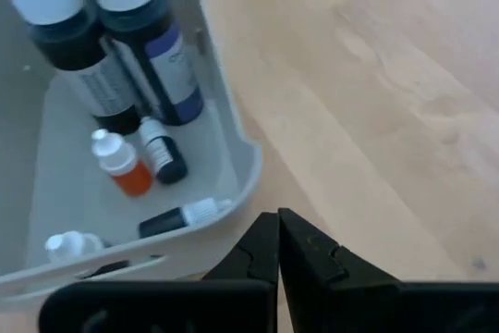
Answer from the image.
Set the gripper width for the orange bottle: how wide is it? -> My estimate is 19 millimetres.
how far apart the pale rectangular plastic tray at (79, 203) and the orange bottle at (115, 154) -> I'd say 58 millimetres.
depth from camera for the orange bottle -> I'd estimate 147 millimetres.
